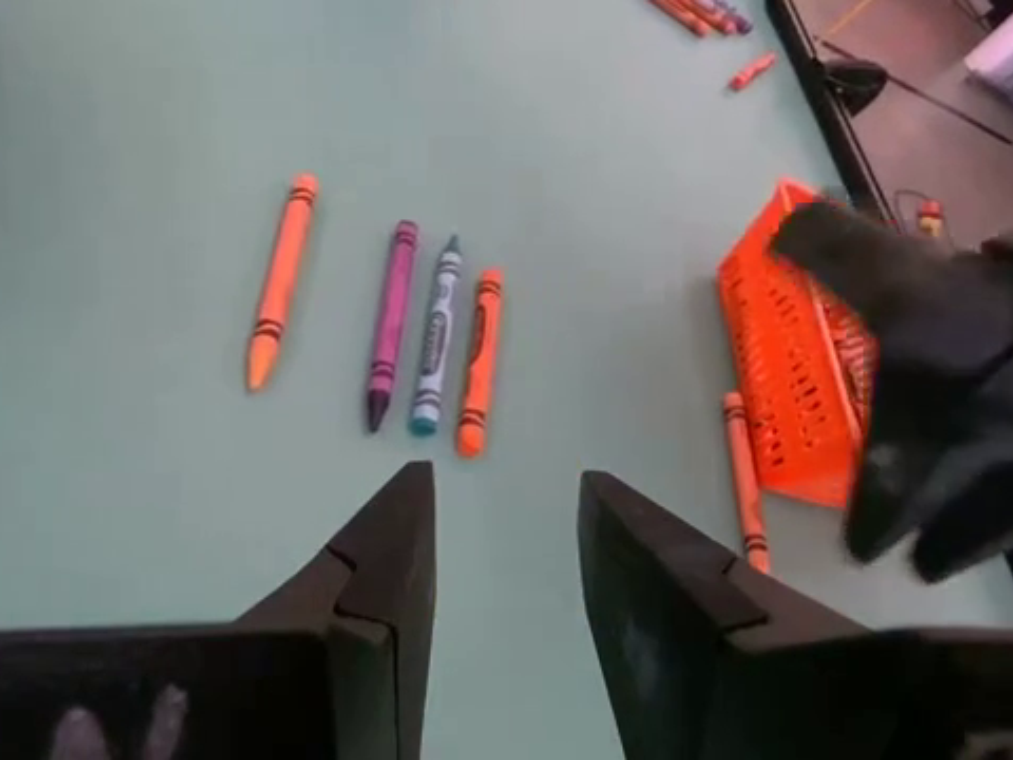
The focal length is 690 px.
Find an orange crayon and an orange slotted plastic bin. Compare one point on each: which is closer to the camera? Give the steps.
Orange crayon: at (471, 435), depth ≈ 23.8 cm
Orange slotted plastic bin: at (805, 347), depth ≈ 29.8 cm
Comparison: 23.8 < 29.8
Closer to the camera: orange crayon
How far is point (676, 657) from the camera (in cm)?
6.9
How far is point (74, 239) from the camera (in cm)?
21.2
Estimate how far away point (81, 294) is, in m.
0.205
